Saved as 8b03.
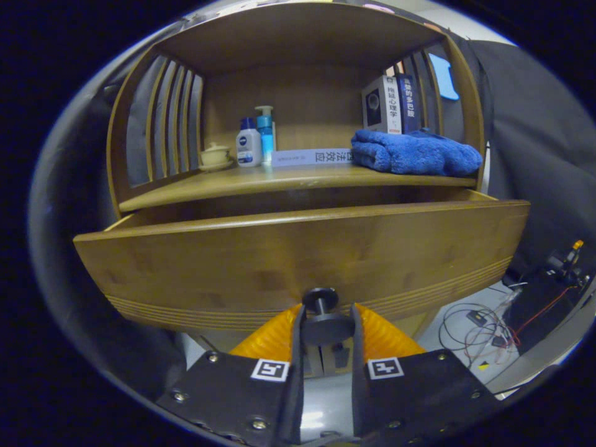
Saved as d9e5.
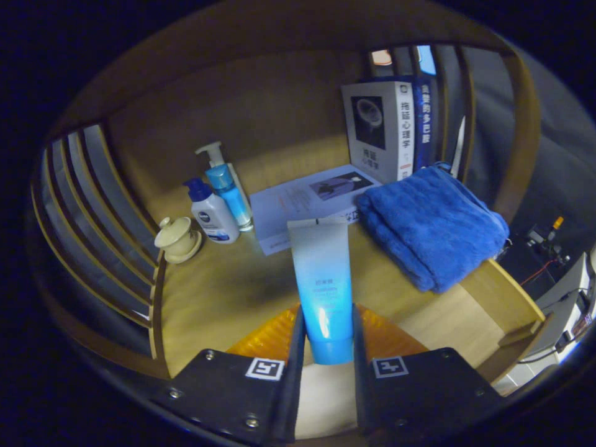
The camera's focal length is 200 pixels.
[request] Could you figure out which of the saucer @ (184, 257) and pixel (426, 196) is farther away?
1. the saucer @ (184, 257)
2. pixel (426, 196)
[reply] 1. the saucer @ (184, 257)
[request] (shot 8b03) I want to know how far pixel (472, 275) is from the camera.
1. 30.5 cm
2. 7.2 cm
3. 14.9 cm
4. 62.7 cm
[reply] 3. 14.9 cm
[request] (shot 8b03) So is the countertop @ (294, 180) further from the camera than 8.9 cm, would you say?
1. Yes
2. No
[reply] 1. Yes
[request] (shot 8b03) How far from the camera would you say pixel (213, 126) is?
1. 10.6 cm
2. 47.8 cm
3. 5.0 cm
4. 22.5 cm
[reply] 2. 47.8 cm
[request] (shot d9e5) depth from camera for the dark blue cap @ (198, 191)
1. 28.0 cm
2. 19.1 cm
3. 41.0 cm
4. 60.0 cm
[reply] 1. 28.0 cm
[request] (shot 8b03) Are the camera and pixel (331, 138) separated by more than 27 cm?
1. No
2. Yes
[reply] 2. Yes
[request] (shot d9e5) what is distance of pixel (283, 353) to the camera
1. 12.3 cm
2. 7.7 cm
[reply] 2. 7.7 cm
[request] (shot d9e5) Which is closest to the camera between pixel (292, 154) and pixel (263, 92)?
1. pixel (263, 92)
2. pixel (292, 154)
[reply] 1. pixel (263, 92)
